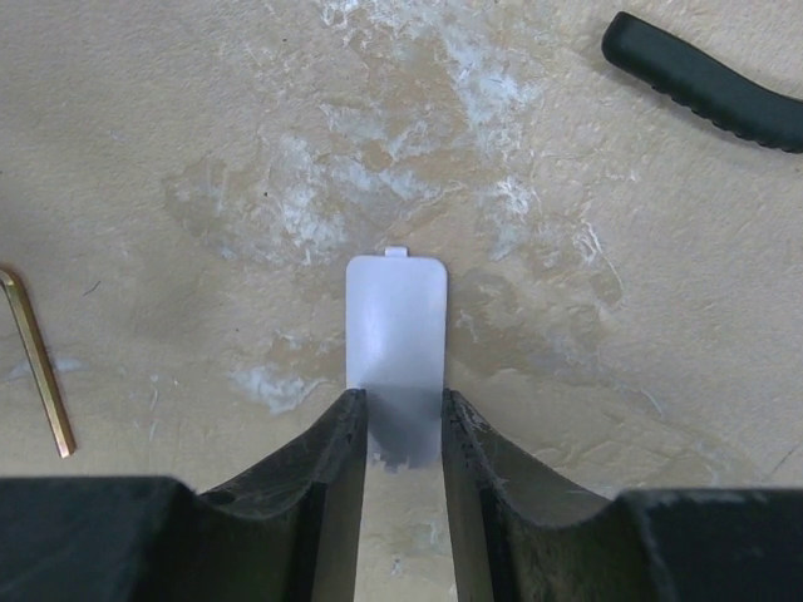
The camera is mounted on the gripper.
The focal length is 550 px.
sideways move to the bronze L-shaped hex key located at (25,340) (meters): left 0.111
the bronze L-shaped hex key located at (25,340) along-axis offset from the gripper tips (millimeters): 20
